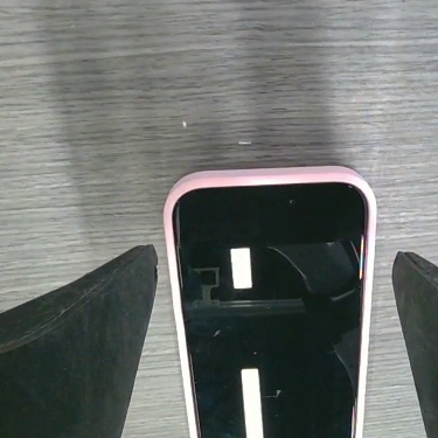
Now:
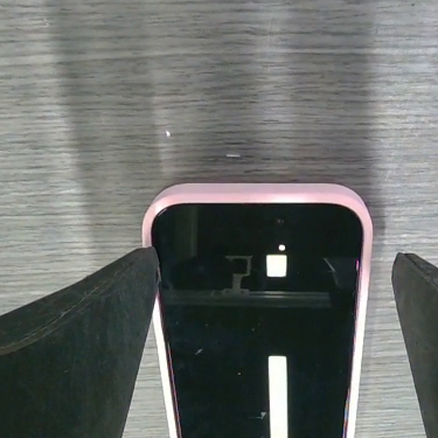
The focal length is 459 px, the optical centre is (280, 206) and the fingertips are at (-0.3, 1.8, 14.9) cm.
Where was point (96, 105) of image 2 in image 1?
[117, 99]
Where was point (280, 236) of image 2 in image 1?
[292, 216]
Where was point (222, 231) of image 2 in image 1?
[237, 214]
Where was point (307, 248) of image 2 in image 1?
[317, 226]
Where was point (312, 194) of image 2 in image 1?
[319, 175]
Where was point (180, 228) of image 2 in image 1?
[198, 212]
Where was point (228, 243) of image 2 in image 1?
[243, 225]
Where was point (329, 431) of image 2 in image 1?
[342, 406]
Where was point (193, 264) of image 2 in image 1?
[209, 248]
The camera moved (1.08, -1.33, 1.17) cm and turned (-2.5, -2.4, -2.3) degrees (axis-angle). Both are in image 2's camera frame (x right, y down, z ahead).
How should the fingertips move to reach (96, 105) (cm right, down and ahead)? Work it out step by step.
In image 1: (117, 99)
Lens distortion: small
Corrected for the turn = (117, 99) rotated by (2.5, 2.4, 2.3) degrees = (141, 73)
Parallax in x = 141 - 96 = 45 px
Pixels from centre = 141 - 280 = -139 px
Depth = (focal length · move right - pixels from centre · move ahead) / parallax = (459 · 1.08 - (-139) · 1.17) / 45 = (495.72 - (-162.63)) / 45 = 658.35 / 45 = 14.6 cm
Right of the camera = (x - centre x) · depth / focal length = (96 - 280) · 14.6 / 459 = -5.9 cm
Down from the camera = (y - centre y) · depth / focal length = (105 - 206) · 14.6 / 459 = -3.2 cm
From the fingertips = (right, down, depth) - fingertips = (-5.9, -3.2, 14.6) - (-0.3, 1.8, 14.9) = (-5.6, -5.0, -0.3) cm
Between the fingers? no
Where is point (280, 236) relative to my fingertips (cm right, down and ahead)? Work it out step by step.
In image 1: (292, 216)
Lens distortion: small
Corrected for the turn = (292, 216) rotated by (2.5, 2.4, 2.3) degrees = (311, 197)
Parallax in y = 197 - 236 = -39 px
Pixels from centre = 197 - 206 = -9 px
Depth = (focal length · move down - pixels from centre · move ahead) / parallax = (459 · (-1.33) - (-9) · 1.17) / (-39) = (-610.47 - (-10.53)) / (-39) = -599.94 / (-39) = 15.4 cm
Right of the camera = (x - centre x) · depth / focal length = (280 - 280) · 15.4 / 459 = 0.0 cm
Down from the camera = (y - centre y) · depth / focal length = (236 - 206) · 15.4 / 459 = 1.0 cm
From the fingertips = (right, down, depth) - fingertips = (0.0, 1.0, 15.4) - (-0.3, 1.8, 14.9) = (0.3, -0.8, 0.5) cm
Between the fingers? maybe
